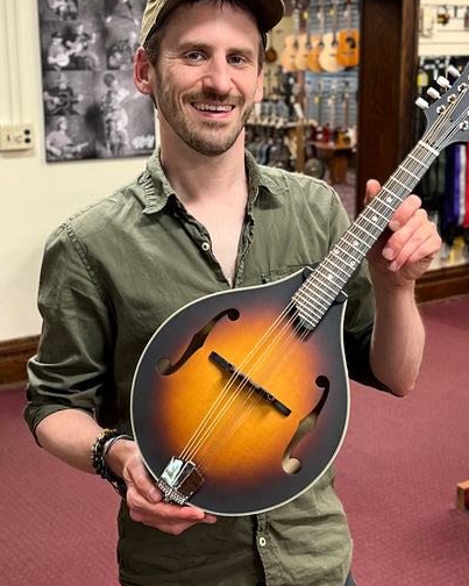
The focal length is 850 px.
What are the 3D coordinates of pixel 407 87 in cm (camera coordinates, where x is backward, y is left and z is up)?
(-568, -117, 139)

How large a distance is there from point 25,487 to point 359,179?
11.0 ft

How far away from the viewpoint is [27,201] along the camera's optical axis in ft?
14.3

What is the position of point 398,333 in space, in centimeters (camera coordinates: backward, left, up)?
(-123, -24, -6)

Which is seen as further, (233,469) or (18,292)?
(18,292)

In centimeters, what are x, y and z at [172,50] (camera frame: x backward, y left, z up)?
(-119, 9, 34)

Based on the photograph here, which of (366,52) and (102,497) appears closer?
(102,497)

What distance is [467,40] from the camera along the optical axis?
5.91 metres

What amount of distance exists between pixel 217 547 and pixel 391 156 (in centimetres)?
484

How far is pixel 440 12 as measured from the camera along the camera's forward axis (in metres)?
5.71

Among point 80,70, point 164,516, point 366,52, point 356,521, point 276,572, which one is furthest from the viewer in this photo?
point 366,52

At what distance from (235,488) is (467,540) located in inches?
86.8

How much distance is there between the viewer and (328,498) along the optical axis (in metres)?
1.35

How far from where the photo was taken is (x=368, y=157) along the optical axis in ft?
19.5

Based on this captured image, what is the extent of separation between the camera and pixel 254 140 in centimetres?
841

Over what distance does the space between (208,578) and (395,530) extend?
200 centimetres

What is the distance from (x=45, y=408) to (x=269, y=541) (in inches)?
15.0

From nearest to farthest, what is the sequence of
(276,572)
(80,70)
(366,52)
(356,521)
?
(276,572) → (356,521) → (80,70) → (366,52)

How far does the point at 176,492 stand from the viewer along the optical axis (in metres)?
1.07

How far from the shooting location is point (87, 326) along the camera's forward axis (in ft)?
4.12

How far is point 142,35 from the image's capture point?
1.23 m

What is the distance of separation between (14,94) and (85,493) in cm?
203
